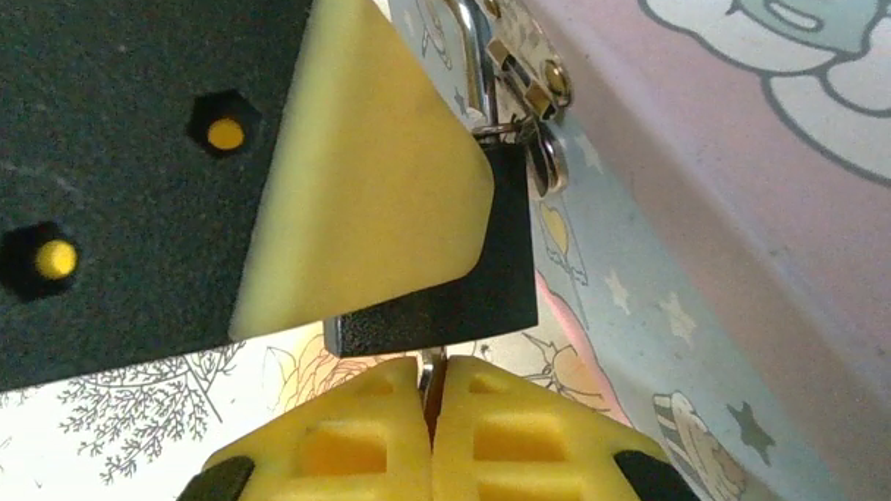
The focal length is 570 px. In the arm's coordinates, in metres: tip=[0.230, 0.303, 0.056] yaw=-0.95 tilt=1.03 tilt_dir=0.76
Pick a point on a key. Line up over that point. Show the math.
Key: at (430, 368)
Where the gripper would land: (433, 391)
Gap right in the image ~ 0.003 m
Gap up in the image ~ 0.000 m
Image right, in the arm's axes = (cos(yaw), sin(yaw)) = (cos(-0.95), sin(-0.95)) = (0.582, -0.813)
Image up, in the arm's axes = (-sin(yaw), cos(yaw)) = (0.813, 0.582)
Move = gap right * image right + gap up * image up = 0.003 * (0.582, -0.813) + 0.000 * (0.813, 0.582) = (0.002, -0.002) m
New position = tip + move = (0.230, 0.303) + (0.002, -0.002) = (0.232, 0.301) m
Distance to move = sqrt(0.002**2 + (-0.002)**2) = 0.003 m
Lined up before moving (within 0.02 m)? 0.003 < 0.02, so yes
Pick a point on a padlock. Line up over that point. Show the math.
Padlock: at (459, 287)
Where the gripper would land: (433, 391)
Gap right in the image ~ 0.009 m
Gap up in the image ~ 0.009 m
Image right, in the arm's axes = (cos(yaw), sin(yaw)) = (cos(-0.95), sin(-0.95)) = (0.582, -0.813)
Image up, in the arm's axes = (-sin(yaw), cos(yaw)) = (0.813, 0.582)
Move = gap right * image right + gap up * image up = 0.009 * (0.582, -0.813) + 0.009 * (0.813, 0.582) = (0.013, -0.002) m
New position = tip + move = (0.230, 0.303) + (0.013, -0.002) = (0.243, 0.301) m
Distance to move = sqrt(0.013**2 + (-0.002)**2) = 0.013 m
Lined up before moving (within 0.02 m)? 0.013 < 0.02, so yes
